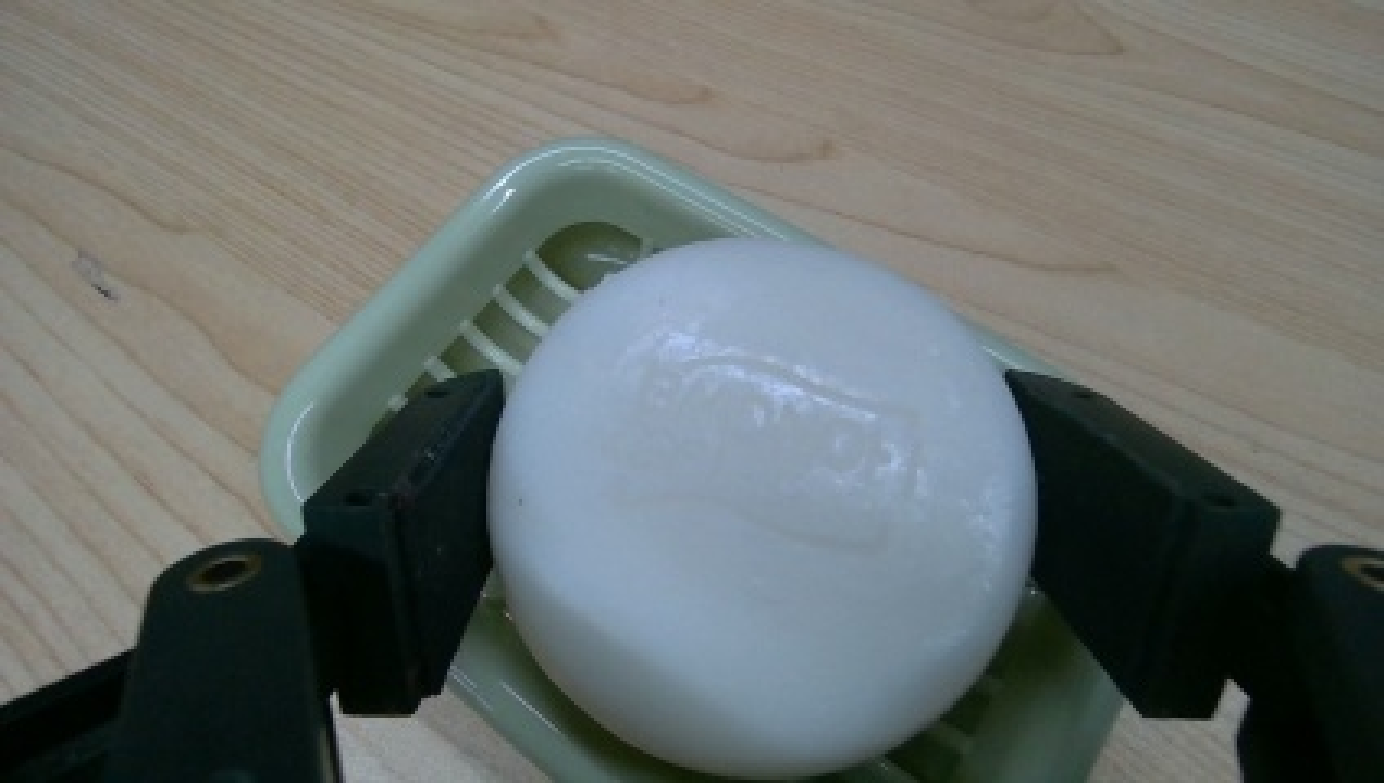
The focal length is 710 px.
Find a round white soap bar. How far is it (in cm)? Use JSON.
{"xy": [762, 464], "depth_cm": 7.3}
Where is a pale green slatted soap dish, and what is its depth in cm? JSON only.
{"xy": [589, 203], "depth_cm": 12.9}
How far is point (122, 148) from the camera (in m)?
0.177
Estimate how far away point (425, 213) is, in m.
0.163
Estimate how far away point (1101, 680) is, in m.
0.078
